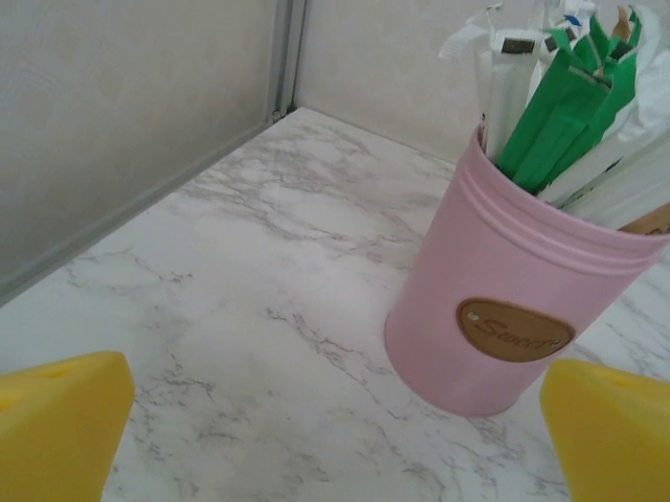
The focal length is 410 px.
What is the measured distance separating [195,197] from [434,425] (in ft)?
0.901

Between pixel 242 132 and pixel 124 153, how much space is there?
0.191m

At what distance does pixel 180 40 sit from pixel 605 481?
42.8 centimetres

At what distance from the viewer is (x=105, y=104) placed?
0.332m

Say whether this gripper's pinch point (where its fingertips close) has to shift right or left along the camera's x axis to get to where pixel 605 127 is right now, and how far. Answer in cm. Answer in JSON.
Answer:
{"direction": "right", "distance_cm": 8.7}

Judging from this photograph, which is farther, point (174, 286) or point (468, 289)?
point (174, 286)

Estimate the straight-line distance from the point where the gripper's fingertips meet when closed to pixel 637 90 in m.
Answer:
0.118

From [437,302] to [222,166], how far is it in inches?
11.11

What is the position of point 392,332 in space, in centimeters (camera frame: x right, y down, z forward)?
(4.0, 5.6, 28.0)

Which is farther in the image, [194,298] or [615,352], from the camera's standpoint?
[615,352]

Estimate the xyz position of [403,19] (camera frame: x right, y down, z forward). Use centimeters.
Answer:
(8.3, -27.3, 48.2)

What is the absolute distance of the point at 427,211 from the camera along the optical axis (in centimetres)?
42.7

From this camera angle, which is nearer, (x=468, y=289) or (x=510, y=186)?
(x=510, y=186)

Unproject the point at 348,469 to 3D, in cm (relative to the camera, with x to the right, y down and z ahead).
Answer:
(0.8, 12.1, 22.4)

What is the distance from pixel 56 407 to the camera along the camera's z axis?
7.1 centimetres

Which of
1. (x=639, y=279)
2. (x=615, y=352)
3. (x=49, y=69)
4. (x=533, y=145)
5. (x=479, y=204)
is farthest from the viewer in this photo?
(x=639, y=279)

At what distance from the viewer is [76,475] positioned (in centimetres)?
7.7

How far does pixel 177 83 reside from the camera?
396 mm

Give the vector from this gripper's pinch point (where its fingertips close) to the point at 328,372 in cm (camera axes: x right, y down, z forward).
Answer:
(-0.4, 5.1, 17.2)

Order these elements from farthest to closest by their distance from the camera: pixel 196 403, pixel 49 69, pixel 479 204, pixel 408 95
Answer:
pixel 408 95 > pixel 49 69 > pixel 196 403 > pixel 479 204

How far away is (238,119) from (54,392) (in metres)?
0.487

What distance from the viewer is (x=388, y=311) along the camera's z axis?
0.316 metres

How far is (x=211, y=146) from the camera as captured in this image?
0.487 metres

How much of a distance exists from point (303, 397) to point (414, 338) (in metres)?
0.077

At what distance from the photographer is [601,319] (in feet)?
1.165

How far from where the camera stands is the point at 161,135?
40.4 centimetres

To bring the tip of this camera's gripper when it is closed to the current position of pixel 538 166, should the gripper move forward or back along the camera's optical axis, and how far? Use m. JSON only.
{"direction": "forward", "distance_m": 0.063}
